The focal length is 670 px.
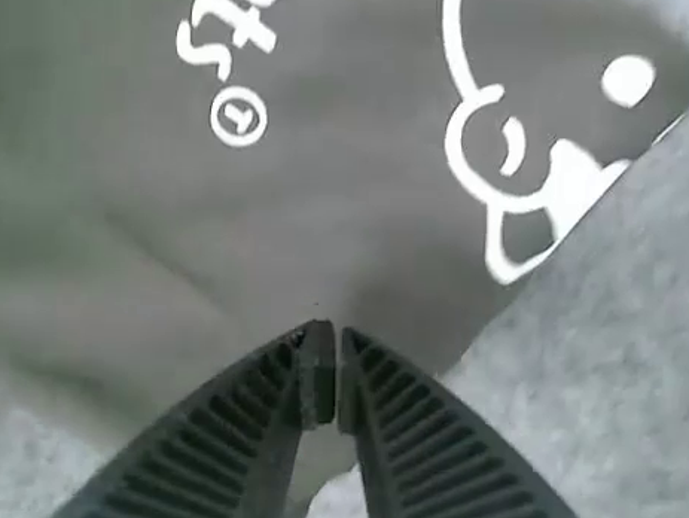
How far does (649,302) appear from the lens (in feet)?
0.568

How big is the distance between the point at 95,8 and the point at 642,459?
180mm

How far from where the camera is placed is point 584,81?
0.525 ft

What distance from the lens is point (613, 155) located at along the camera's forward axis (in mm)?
164

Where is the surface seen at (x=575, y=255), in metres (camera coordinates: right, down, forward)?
(0.059, -0.001, 0.170)

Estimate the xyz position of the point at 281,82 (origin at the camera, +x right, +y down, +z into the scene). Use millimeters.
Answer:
(-15, -42, 159)

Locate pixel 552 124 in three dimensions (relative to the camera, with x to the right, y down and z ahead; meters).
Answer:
(0.051, -0.033, 0.162)

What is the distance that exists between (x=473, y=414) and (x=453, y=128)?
8.0 centimetres

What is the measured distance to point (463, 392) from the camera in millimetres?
178

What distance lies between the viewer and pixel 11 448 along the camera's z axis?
17.9 centimetres

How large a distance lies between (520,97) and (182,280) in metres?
0.095

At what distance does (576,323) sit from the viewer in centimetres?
17.4

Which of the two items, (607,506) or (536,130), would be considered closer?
(536,130)

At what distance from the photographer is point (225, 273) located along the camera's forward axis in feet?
0.554

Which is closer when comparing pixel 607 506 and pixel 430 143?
pixel 430 143

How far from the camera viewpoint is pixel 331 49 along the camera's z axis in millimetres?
158

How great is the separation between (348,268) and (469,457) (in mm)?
78

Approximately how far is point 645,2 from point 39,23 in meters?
0.142

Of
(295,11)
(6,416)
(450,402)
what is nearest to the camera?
(450,402)

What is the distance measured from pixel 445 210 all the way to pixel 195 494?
99 mm

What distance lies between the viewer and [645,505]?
18.7 centimetres

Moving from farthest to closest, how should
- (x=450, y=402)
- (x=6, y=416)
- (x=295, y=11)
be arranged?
(x=6, y=416)
(x=295, y=11)
(x=450, y=402)

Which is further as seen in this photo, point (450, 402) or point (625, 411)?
point (625, 411)
